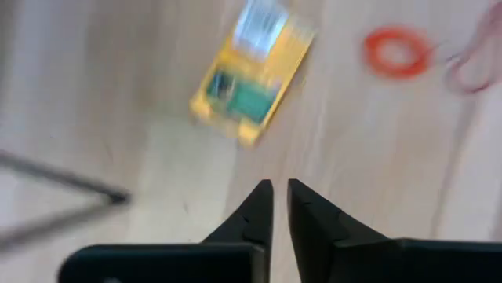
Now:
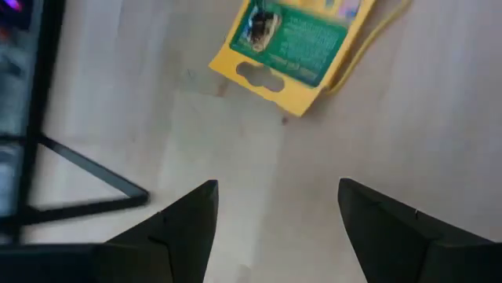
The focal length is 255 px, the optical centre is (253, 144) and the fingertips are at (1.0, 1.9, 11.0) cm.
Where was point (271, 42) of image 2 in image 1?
[231, 101]
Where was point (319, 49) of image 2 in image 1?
[259, 107]
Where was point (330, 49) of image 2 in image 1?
[265, 106]
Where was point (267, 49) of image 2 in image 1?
[228, 105]
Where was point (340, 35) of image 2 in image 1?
[271, 101]
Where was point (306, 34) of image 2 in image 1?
[252, 98]
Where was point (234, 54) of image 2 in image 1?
[208, 105]
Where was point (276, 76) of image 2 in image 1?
[234, 121]
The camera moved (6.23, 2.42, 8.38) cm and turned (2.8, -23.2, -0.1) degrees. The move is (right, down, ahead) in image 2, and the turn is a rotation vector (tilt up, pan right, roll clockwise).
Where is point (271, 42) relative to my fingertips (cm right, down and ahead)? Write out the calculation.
In image 1: (231, 101)
Lens distortion: small
Corrected for the turn = (231, 101) rotated by (-2.8, 23.2, 0.1) degrees = (337, 112)
Parallax in y = 112 - 42 = 70 px
Pixels from centre = 112 - 144 = -32 px
Depth = (focal length * move down - pixels from centre * move ahead) / parallax = (255 * 2.42 - (-32) * 8.38) / 70 = (617.1 - (-268.16)) / 70 = 885.26 / 70 = 12.6 cm
Right of the camera = (x - centre x) * depth / focal length = (271 - 253) * 12.6 / 255 = 0.9 cm
Down from the camera = (y - centre y) * depth / focal length = (42 - 144) * 12.6 / 255 = -5.0 cm
Offset = (right, down, depth) - fingertips = (0.9, -5.0, 12.6) - (1.0, 1.9, 11.0) = (-0.1, -6.9, 1.6) cm
Is that point where the fingertips would close? no
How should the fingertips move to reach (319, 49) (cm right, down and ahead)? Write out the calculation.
In image 1: (259, 107)
Lens distortion: small
Corrected for the turn = (259, 107) rotated by (-2.8, 23.2, 0.1) degrees = (369, 117)
Parallax in y = 117 - 49 = 68 px
Pixels from centre = 117 - 144 = -27 px
Depth = (focal length * move down - pixels from centre * move ahead) / parallax = (255 * 2.42 - (-27) * 8.38) / 68 = (617.1 - (-226.26)) / 68 = 843.36 / 68 = 12.4 cm
Right of the camera = (x - centre x) * depth / focal length = (319 - 253) * 12.4 / 255 = 3.2 cm
Down from the camera = (y - centre y) * depth / focal length = (49 - 144) * 12.4 / 255 = -4.6 cm
Offset = (right, down, depth) - fingertips = (3.2, -4.6, 12.4) - (1.0, 1.9, 11.0) = (2.2, -6.5, 1.4) cm
Is that point where the fingertips would close? no
